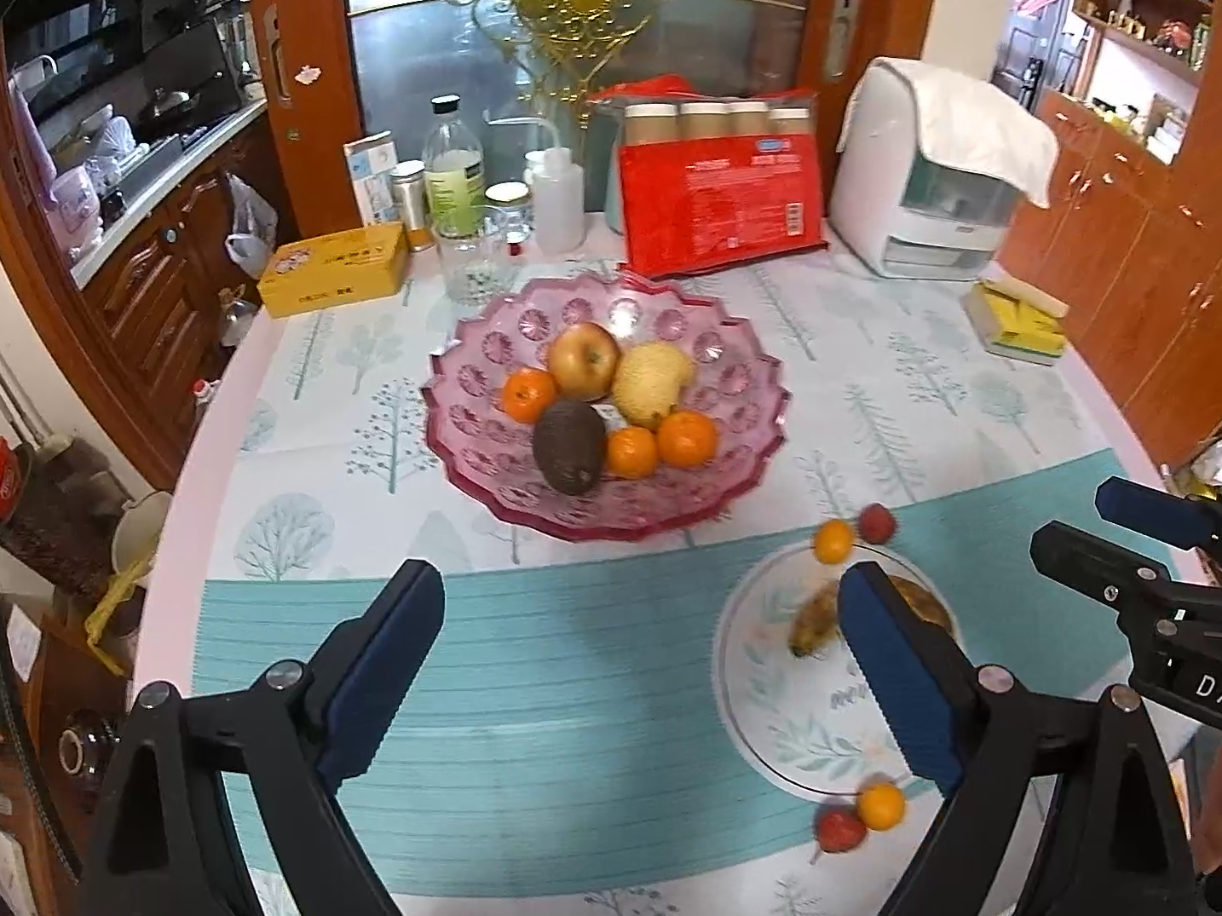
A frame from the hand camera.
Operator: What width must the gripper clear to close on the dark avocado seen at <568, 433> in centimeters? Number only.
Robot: 5.2
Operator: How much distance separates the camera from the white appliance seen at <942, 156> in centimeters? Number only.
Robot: 46.4
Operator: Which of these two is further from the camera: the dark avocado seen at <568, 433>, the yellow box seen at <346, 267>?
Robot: yellow box
